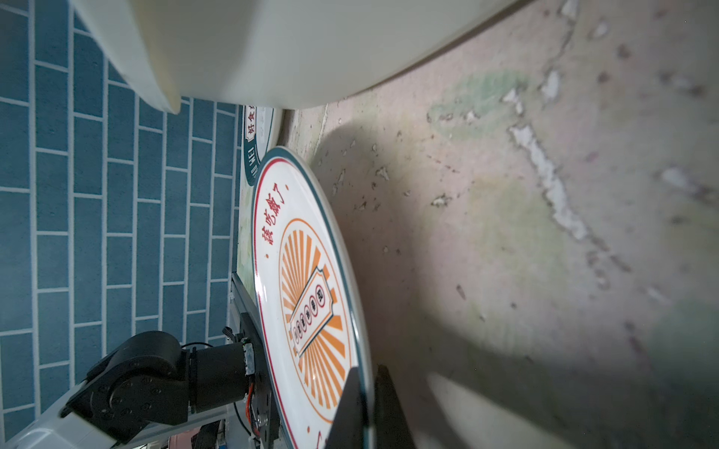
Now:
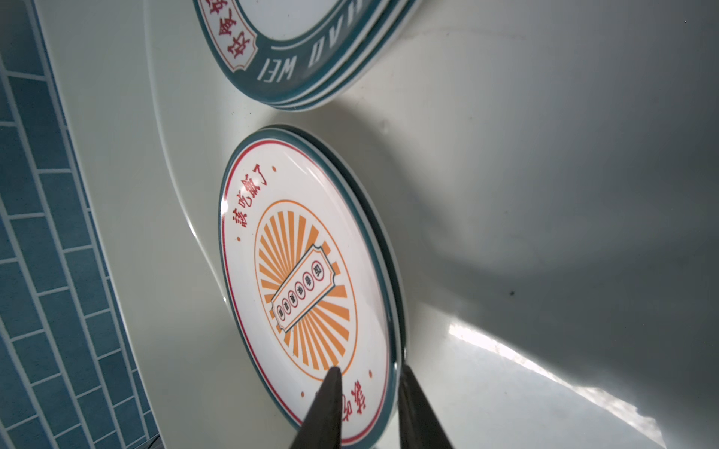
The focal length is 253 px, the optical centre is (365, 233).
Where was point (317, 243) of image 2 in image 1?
moved
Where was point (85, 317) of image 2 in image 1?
[165, 236]
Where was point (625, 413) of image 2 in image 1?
out of view
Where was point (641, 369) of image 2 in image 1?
out of view
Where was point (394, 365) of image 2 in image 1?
moved
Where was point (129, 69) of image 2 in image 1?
out of view
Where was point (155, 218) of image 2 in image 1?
out of view
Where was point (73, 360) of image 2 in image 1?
[145, 276]
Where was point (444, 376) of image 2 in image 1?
out of view
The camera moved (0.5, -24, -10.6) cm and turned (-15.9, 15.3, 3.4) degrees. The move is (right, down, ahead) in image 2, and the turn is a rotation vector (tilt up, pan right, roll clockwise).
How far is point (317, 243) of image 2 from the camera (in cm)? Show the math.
Match in image 1: it moved, so can't triangulate
Depth by eye ~ 12.5 cm
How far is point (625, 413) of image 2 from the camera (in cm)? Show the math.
Match in image 1: out of view, so can't triangulate
Depth by eye ~ 7.5 cm
